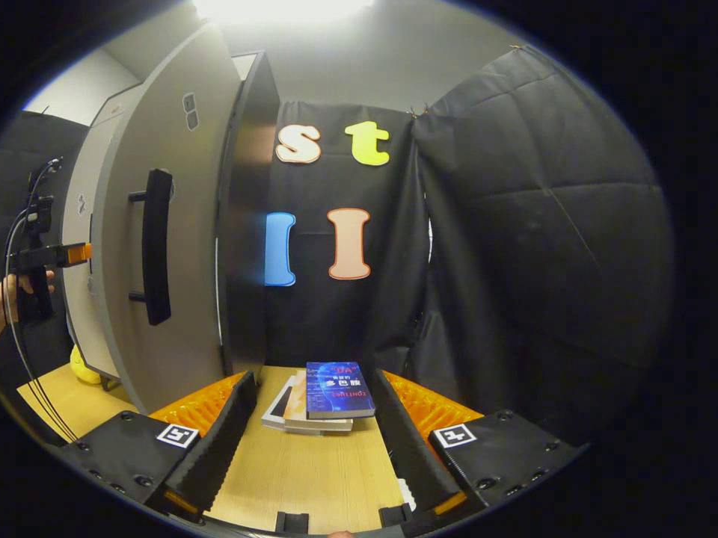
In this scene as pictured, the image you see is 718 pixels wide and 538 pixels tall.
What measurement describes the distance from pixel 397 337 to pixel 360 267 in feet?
1.250

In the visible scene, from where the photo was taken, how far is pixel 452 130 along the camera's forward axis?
70.2cm

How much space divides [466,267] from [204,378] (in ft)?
2.661

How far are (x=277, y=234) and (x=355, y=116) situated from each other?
2.425 ft

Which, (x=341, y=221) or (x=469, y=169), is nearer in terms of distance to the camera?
(x=469, y=169)

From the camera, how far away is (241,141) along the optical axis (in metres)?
0.342

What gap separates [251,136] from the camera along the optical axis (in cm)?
39.6

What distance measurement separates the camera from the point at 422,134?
0.890 meters

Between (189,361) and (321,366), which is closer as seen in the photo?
(189,361)

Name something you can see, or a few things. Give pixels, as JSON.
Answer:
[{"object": "worktop", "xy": [300, 471]}]

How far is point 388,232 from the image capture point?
0.981m

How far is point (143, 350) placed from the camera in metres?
0.146

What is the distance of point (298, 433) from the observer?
46.9 cm

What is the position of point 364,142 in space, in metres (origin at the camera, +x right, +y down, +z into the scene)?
(0.049, -0.628, 0.926)

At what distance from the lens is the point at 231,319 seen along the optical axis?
0.380m

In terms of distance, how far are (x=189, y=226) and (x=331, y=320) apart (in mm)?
766

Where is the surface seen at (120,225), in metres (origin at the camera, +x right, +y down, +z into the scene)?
(-0.185, -0.043, 0.117)

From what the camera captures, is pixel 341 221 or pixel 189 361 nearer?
pixel 189 361
